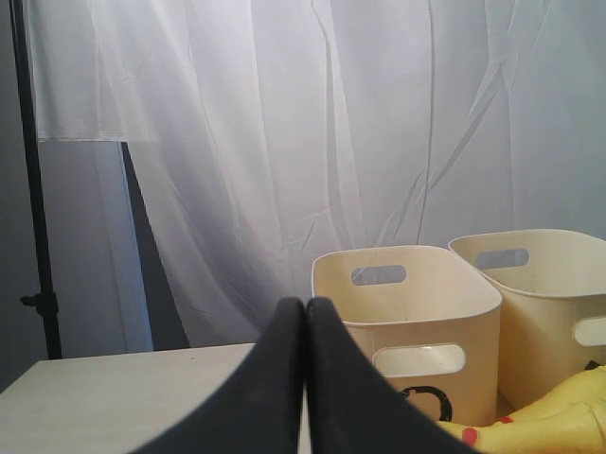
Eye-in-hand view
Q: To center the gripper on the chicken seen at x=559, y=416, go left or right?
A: right
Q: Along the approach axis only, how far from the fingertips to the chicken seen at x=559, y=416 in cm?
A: 19
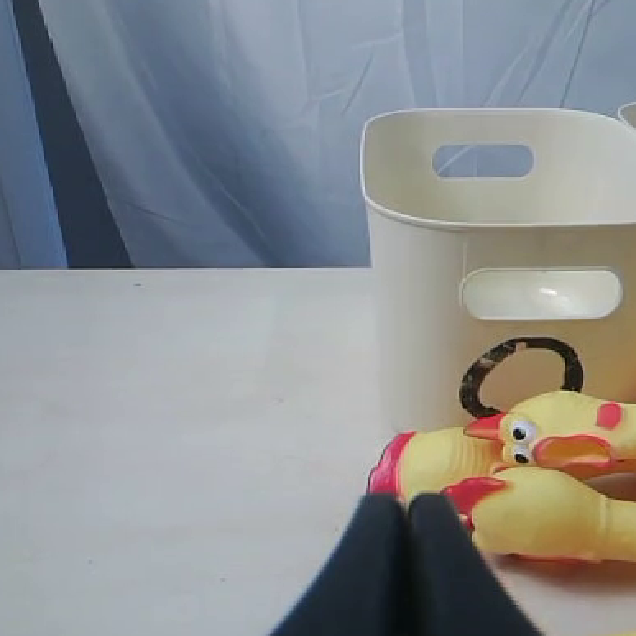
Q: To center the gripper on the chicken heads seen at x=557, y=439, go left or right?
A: right
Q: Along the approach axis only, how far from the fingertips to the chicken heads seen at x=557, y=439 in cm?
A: 22
